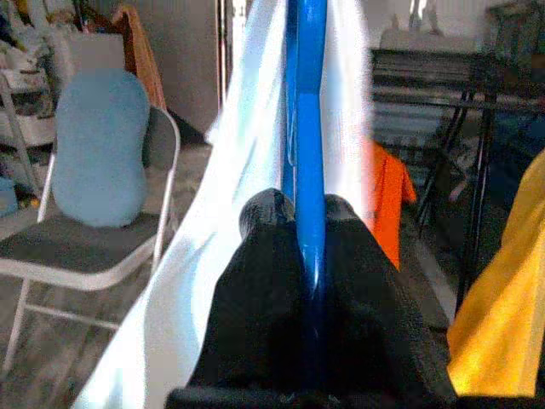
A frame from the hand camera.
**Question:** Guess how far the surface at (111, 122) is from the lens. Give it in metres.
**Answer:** 0.921 metres

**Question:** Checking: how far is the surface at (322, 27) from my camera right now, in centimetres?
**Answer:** 8.9 centimetres

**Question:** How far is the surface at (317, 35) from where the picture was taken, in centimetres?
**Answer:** 8.9 centimetres

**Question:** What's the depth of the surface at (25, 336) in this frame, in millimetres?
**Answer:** 1060 millimetres

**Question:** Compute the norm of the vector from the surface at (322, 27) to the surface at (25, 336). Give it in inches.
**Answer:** 52.6 inches

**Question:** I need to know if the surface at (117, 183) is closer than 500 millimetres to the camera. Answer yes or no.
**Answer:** No

